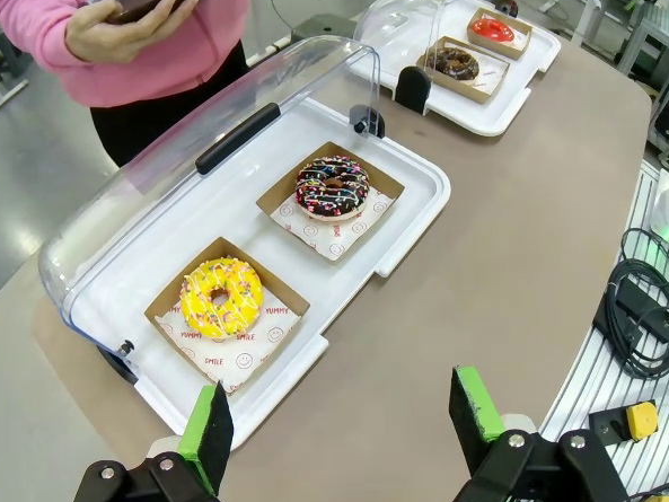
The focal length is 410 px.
1. What's the camera's distance to the spot at pixel column 90, row 75?
50.1 centimetres
2. The spot at pixel column 630, row 88 is how far from the camera?
72.8 centimetres
3. Can you tell me whether the spot at pixel column 287, row 146 or the spot at pixel column 6, row 226 is closer to the camera?
the spot at pixel column 287, row 146
4. How much greater is the camera distance to the spot at pixel column 595, row 222 than to the spot at pixel column 78, row 236?
22.7 centimetres
